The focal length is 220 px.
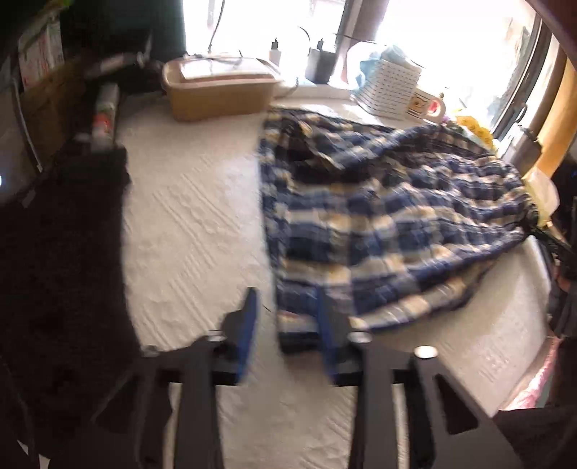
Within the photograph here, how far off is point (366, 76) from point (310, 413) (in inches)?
18.42

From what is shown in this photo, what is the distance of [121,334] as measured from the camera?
93mm

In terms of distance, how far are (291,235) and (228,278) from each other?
0.053m

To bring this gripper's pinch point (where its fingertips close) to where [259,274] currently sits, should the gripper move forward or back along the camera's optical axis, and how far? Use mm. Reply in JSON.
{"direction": "forward", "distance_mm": 22}

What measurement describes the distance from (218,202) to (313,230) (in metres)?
0.083

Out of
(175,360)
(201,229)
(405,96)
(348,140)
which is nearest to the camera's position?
(175,360)

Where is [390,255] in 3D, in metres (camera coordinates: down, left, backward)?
(0.013, -0.080, -0.157)

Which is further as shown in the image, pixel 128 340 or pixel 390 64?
pixel 390 64

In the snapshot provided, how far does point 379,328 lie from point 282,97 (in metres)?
0.361

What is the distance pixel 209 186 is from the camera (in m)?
0.189

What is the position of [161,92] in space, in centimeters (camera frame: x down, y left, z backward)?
(-26.9, 22.8, -29.3)

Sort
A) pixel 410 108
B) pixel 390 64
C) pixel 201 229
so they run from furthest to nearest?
pixel 410 108 → pixel 390 64 → pixel 201 229

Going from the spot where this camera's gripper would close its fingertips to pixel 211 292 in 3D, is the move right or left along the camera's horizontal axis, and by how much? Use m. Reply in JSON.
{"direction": "left", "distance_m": 0.050}

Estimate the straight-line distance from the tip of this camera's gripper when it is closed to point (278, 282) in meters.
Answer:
0.014

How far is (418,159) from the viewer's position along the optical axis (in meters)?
0.238

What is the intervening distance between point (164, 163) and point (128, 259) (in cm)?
11.1

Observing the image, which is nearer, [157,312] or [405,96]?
[157,312]

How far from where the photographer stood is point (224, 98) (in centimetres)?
23.0

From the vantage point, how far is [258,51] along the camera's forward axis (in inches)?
11.12

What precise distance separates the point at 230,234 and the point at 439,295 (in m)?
0.165

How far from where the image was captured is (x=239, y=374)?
0.213ft

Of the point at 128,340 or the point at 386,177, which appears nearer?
the point at 128,340

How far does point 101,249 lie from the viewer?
0.362 feet

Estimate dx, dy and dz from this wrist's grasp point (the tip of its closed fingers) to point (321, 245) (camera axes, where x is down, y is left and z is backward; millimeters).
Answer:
(-30, -25, -25)

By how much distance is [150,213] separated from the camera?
0.530 feet

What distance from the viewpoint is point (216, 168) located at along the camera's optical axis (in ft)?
0.665

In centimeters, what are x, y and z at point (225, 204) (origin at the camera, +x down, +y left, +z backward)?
(-2.9, 5.1, -18.1)
